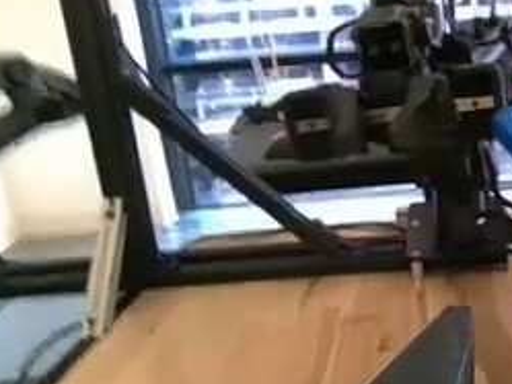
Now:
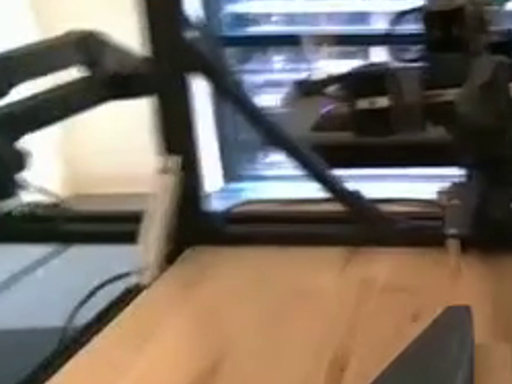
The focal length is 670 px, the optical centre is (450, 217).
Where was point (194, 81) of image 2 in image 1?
[137, 113]
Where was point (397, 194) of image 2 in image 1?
[356, 218]
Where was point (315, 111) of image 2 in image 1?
[266, 138]
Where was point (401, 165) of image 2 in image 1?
[357, 188]
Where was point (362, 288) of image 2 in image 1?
[326, 320]
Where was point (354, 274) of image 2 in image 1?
[316, 306]
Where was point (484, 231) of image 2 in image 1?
[447, 251]
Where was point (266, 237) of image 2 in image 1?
[222, 273]
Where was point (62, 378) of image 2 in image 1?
out of view
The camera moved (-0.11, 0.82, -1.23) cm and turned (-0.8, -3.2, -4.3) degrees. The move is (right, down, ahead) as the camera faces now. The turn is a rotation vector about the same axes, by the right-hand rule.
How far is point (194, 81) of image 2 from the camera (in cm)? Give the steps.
Match in image 1: (137, 113)
Lens distortion: small
Without the rotation = (137, 113) rotated by (0.8, 3.2, 4.3) degrees = (189, 85)
Shift in x = 189 - 194 = -5 px, too small to triangulate
Depth ≈ 53.0 cm
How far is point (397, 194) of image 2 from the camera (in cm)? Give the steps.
Match in image 1: (356, 218)
Lens distortion: small
Without the rotation = (356, 218) rotated by (0.8, 3.2, 4.3) degrees = (394, 203)
Shift in y = 203 - 194 = 9 px, too small to triangulate
Depth ≈ 56.2 cm
